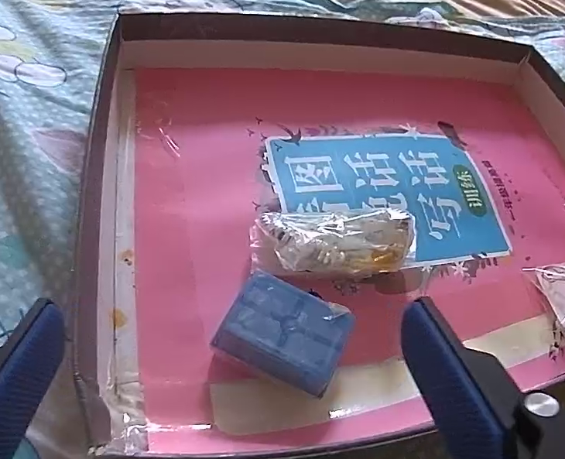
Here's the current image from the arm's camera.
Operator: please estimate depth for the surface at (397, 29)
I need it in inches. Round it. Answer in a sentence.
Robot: The surface at (397, 29) is at a depth of 11 in.
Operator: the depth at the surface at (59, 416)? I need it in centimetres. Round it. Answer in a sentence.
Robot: Measured from the camera, the surface at (59, 416) is 15 cm away.
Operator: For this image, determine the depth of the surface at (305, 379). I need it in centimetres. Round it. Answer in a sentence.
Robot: The surface at (305, 379) appears at a camera distance of 16 cm.
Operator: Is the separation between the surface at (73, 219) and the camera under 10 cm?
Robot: No
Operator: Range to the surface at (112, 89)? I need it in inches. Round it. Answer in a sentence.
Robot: The camera is separated from the surface at (112, 89) by 9 in.
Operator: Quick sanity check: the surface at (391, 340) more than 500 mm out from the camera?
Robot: No
